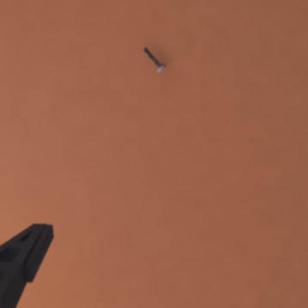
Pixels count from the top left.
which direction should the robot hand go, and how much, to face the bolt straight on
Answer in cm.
left 2.5; up 0.9

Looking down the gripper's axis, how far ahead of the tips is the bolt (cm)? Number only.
22.5

